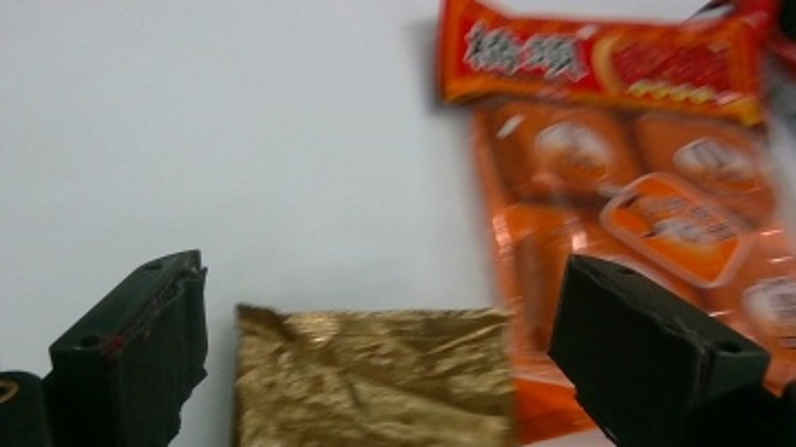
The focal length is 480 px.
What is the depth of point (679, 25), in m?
0.29
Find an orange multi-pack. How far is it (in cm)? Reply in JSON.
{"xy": [626, 171], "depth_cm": 21.4}
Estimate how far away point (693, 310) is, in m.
0.07
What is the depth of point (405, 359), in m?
0.16
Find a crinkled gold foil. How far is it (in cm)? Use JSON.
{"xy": [376, 425], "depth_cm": 14.2}
